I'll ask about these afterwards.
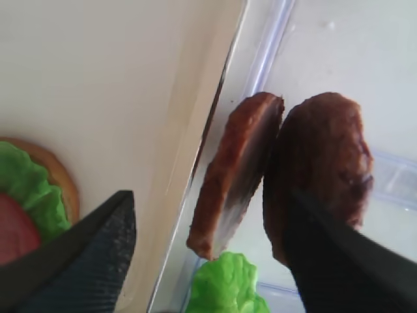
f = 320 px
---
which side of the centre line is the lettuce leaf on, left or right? left
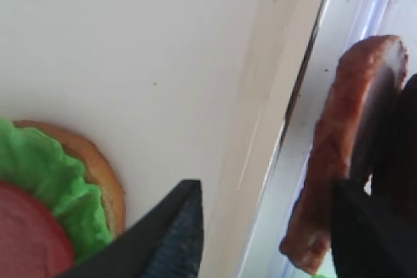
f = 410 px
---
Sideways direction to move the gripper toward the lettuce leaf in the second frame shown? left
